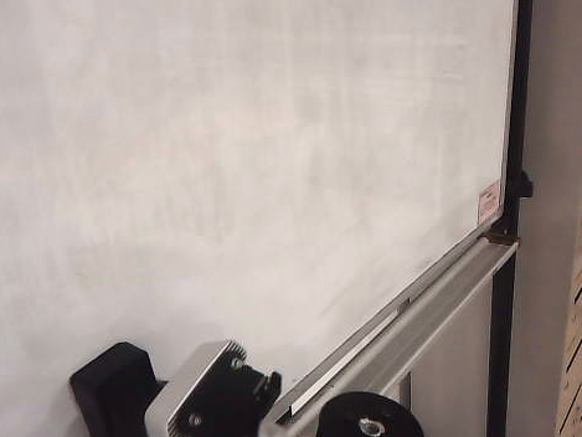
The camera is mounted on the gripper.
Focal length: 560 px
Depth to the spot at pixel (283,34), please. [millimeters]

480mm

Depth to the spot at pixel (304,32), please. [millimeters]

500mm

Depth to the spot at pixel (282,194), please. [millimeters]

517mm

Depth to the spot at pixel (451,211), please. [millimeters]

841mm

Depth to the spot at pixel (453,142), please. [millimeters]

801mm

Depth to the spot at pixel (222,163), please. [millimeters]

452mm

